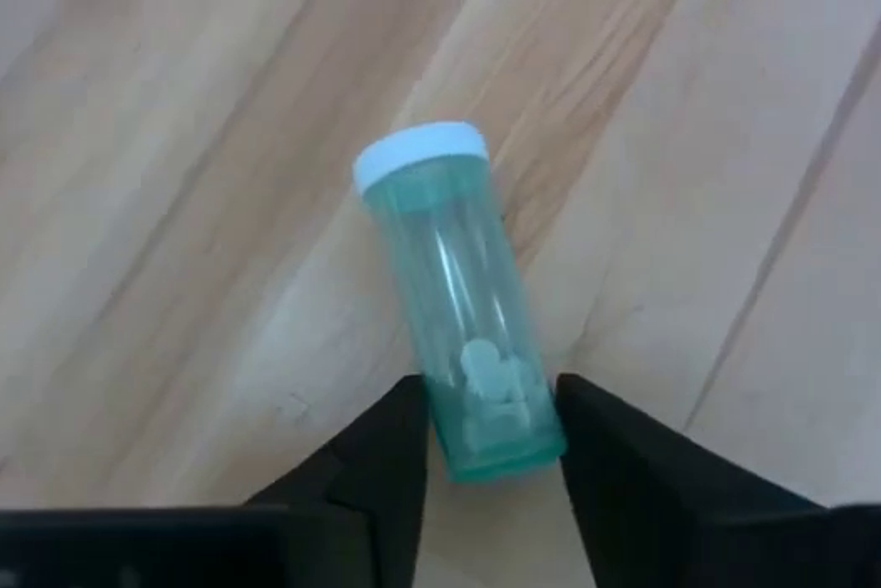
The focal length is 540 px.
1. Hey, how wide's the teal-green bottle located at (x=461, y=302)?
It's about 2.3 centimeters across.
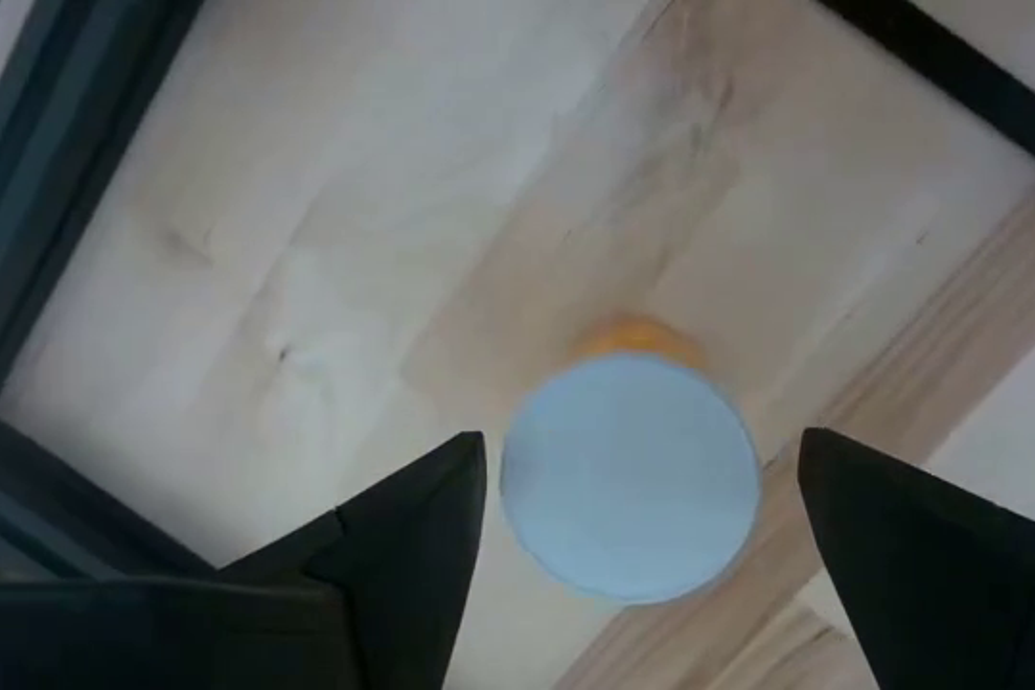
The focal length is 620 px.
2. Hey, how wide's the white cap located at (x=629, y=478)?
It's about 4.6 centimeters across.
